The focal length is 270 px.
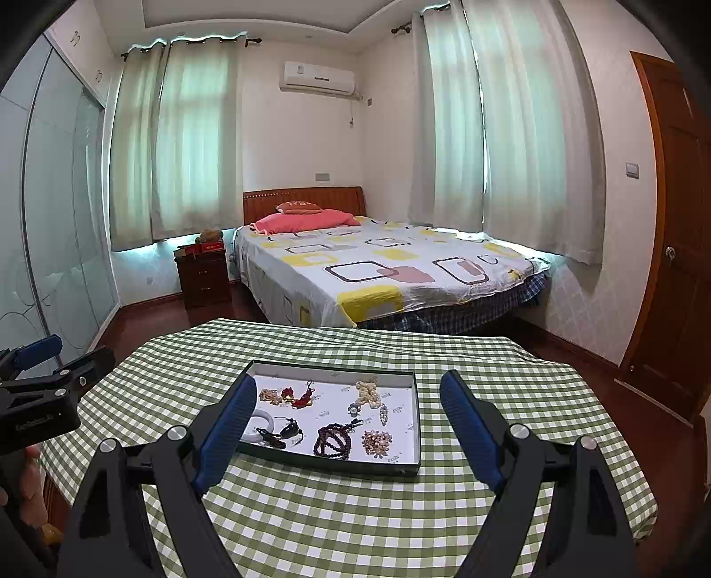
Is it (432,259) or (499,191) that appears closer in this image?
(432,259)

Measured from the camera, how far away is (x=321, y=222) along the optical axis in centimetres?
232.1

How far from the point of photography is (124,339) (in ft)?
5.321

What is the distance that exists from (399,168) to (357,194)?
0.691 meters

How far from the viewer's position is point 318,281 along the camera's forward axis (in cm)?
88.4

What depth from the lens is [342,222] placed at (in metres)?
2.409

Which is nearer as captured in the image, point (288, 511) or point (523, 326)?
point (288, 511)

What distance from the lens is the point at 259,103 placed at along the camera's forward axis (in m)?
2.120

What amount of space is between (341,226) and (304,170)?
0.859 metres

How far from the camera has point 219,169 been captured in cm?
210.9

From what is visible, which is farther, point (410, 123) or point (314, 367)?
point (410, 123)

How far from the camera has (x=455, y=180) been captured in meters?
1.775

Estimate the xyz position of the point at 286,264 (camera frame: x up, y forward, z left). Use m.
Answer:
(0.172, 1.116, 0.252)

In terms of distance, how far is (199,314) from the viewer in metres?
2.059

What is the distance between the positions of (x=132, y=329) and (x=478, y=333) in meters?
2.502

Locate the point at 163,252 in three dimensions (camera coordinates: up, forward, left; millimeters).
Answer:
(507, 2142, 1747)

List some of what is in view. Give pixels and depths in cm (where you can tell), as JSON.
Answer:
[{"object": "black cord pendant", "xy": [284, 434]}, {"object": "red tassel charm", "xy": [305, 398], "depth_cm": 47.9}, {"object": "shallow dark-rimmed tray", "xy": [413, 418]}, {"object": "wooden door", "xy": [675, 222]}, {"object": "white jade bangle", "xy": [260, 420]}]

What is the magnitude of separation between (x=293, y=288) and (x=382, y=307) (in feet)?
1.261
